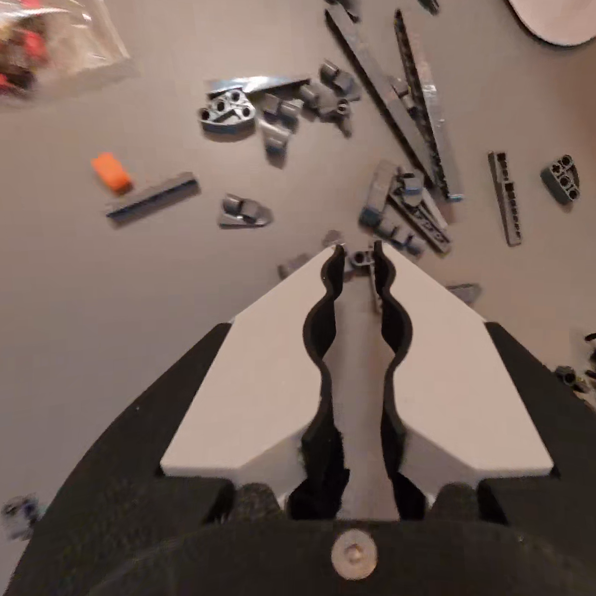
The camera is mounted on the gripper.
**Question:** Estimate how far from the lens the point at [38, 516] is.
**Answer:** 7.0 inches

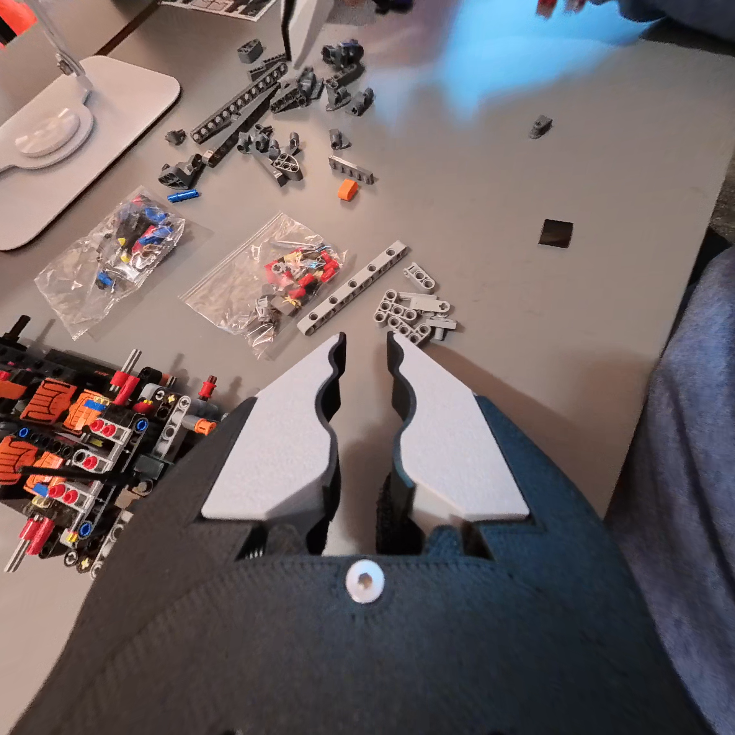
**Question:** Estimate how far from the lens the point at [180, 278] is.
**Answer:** 8.8 inches

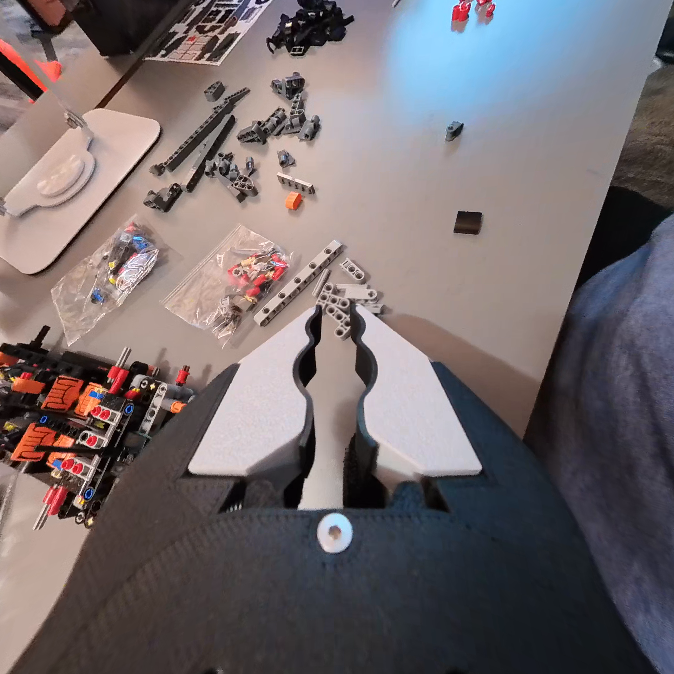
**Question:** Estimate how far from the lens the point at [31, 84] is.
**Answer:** 51.9 inches

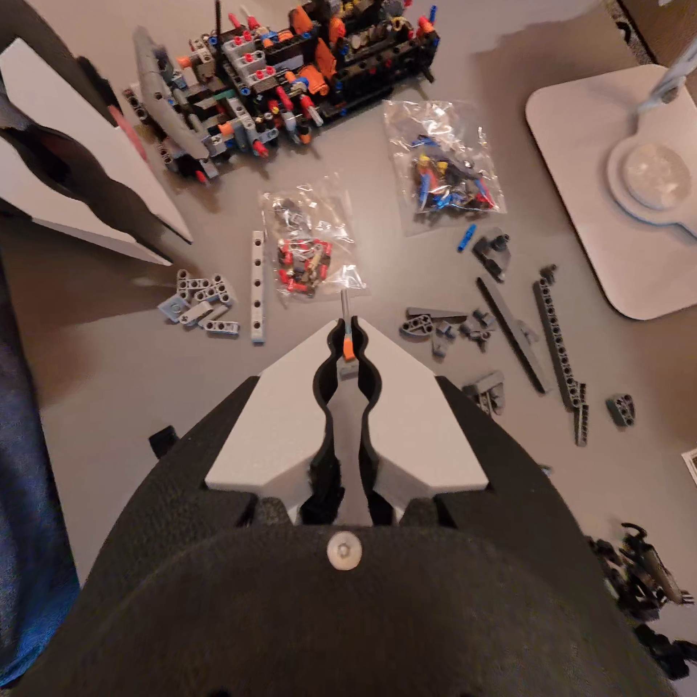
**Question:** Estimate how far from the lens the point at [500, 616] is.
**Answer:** 1.7 inches

